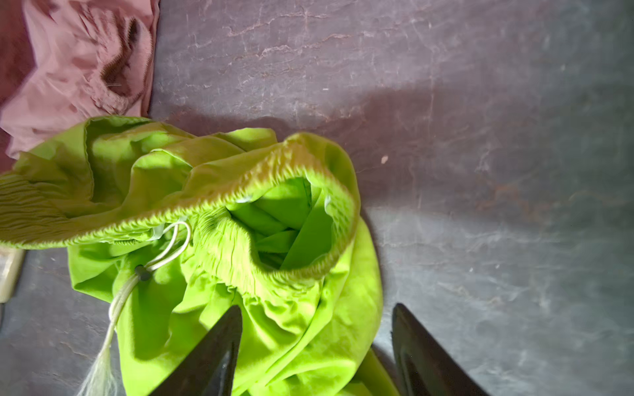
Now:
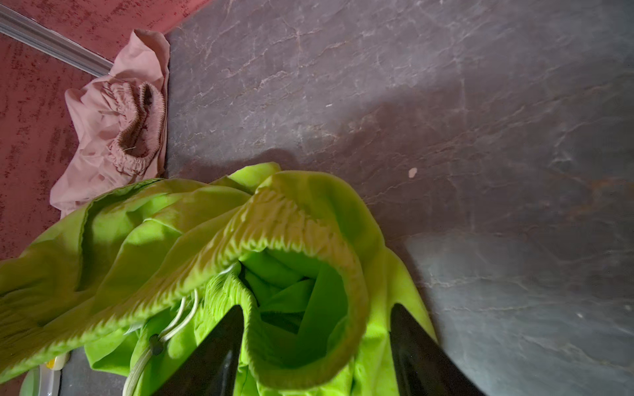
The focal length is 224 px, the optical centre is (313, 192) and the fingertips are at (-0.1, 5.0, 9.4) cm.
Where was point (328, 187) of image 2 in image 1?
[335, 155]
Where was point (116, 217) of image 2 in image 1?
[118, 144]
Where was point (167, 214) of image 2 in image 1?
[176, 148]
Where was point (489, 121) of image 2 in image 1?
[444, 131]
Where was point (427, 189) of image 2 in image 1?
[392, 174]
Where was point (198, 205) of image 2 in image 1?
[203, 148]
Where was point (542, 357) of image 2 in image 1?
[444, 295]
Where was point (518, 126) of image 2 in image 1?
[462, 139]
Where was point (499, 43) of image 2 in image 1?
[463, 73]
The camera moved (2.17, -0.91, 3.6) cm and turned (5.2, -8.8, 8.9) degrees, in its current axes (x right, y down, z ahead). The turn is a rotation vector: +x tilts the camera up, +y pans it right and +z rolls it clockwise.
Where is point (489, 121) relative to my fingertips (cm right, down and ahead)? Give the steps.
Same point in image 1: (444, 131)
Lens distortion: small
With the camera's turn undone = (444, 131) rotated by (-5.2, 8.8, -8.9) degrees = (480, 123)
Parallax in x = 480 - 489 = -9 px, too small to triangulate
Depth: about 14.9 cm
Right of the camera: about 11.8 cm
Down from the camera: about -4.4 cm
Offset = (right, down, depth) - fingertips = (11.8, -4.4, 14.9) - (-0.1, 5.0, 9.4) = (11.9, -9.4, 5.5) cm
Between the fingers? no
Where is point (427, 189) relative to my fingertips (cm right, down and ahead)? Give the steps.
Same point in image 1: (392, 174)
Lens distortion: small, but non-square pixels can throw off triangulation
Depth: about 16.2 cm
Right of the camera = (x - centre x) * depth / focal length = (427 - 313) * 16.2 / 224 = 8.2 cm
Down from the camera = (y - centre y) * depth / focal length = (189 - 192) * 16.2 / 224 = -0.2 cm
Offset = (right, down, depth) - fingertips = (8.2, -0.2, 16.2) - (-0.1, 5.0, 9.4) = (8.3, -5.2, 6.8) cm
Between the fingers? no
